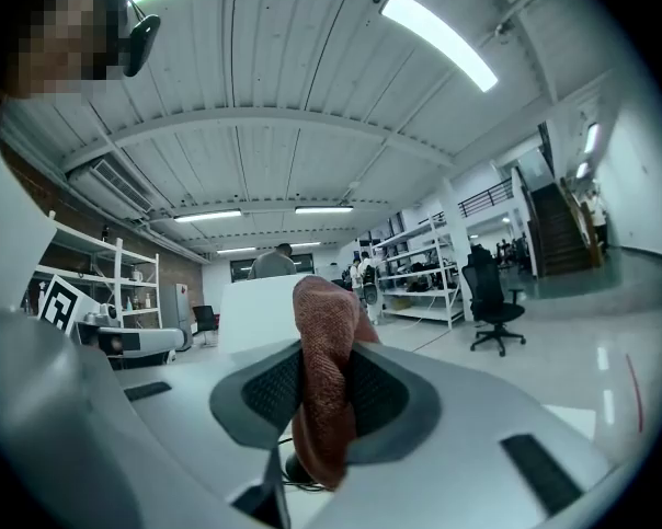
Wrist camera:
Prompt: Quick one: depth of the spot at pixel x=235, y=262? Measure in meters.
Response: around 4.89 metres

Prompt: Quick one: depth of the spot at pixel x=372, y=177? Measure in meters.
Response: around 2.83 metres

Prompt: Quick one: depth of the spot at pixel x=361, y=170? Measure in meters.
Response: around 2.59 metres

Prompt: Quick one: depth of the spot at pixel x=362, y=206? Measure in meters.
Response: around 3.76 metres

